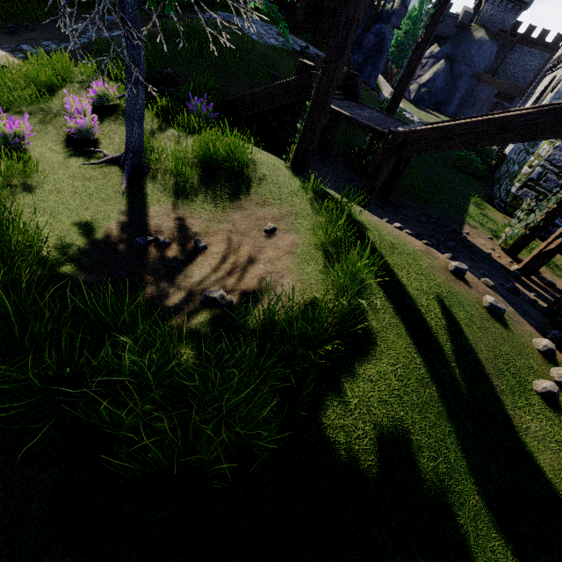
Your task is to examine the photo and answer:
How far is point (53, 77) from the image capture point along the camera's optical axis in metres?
6.66

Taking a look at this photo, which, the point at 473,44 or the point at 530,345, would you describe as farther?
the point at 473,44

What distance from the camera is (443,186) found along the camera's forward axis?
13.2 metres

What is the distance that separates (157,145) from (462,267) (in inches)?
260

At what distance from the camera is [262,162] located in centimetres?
586

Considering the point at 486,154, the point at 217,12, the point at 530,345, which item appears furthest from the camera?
the point at 486,154

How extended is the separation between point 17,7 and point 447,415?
18.9 metres

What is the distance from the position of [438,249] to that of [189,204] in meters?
5.57

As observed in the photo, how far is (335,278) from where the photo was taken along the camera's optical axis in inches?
152

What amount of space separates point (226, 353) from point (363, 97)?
19118mm

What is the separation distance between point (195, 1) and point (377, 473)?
67.4 ft

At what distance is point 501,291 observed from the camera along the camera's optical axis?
17.5ft

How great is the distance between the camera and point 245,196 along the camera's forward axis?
526 cm

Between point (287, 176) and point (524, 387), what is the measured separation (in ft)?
17.0

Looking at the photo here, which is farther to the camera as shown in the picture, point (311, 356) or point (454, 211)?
point (454, 211)

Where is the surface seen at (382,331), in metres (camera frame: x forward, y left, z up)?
(3.52, -1.27, -0.63)

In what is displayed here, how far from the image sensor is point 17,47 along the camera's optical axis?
29.6 ft

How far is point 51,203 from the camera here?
4.34 metres

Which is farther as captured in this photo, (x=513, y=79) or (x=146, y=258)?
(x=513, y=79)

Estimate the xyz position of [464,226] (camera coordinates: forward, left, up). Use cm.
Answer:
(1077, -705, 210)

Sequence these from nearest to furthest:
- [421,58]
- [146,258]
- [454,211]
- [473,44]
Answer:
[146,258]
[421,58]
[454,211]
[473,44]

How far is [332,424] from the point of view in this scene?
2.70 metres

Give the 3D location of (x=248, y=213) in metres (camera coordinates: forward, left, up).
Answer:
(5.03, 0.59, 1.20)
